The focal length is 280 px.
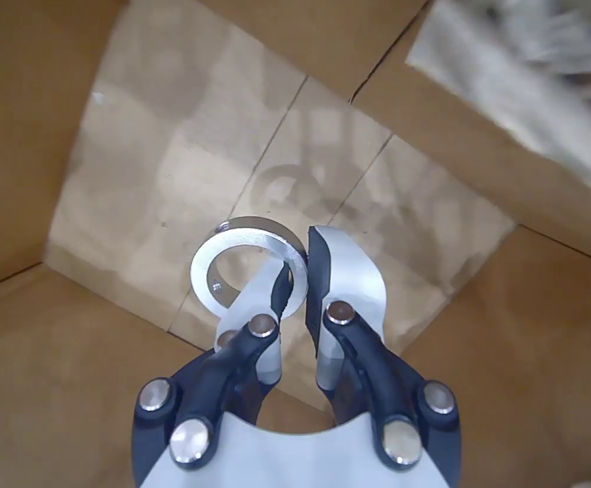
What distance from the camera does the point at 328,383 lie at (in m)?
0.089

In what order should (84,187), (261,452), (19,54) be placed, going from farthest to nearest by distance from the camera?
(84,187) → (19,54) → (261,452)

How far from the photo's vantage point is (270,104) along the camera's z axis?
180 mm

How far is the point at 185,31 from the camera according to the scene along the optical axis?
16.9 cm

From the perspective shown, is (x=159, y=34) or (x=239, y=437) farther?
(x=159, y=34)

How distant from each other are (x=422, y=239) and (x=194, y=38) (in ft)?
0.647

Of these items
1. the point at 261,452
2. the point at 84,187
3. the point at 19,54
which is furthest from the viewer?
the point at 84,187

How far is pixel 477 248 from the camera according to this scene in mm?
198

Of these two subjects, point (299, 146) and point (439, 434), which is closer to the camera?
point (439, 434)

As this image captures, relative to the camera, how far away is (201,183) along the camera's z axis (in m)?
0.201

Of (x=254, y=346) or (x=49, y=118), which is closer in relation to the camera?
(x=254, y=346)

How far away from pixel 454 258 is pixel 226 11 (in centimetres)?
21.0

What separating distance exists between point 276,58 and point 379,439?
189 mm

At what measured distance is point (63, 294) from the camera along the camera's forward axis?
0.729 feet

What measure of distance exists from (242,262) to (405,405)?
0.162 metres

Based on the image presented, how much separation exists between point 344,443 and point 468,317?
16.0cm

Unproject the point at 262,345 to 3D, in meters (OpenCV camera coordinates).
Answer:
(-0.010, 0.029, 0.080)

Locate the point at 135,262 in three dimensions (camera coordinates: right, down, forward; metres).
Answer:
(-0.125, 0.017, 0.227)

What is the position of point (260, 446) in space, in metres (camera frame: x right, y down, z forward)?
(-0.008, 0.043, 0.062)

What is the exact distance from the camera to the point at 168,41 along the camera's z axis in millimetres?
172

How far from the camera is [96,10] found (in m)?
0.151

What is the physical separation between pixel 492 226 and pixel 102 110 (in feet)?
0.902

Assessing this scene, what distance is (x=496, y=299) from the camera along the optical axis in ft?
0.556
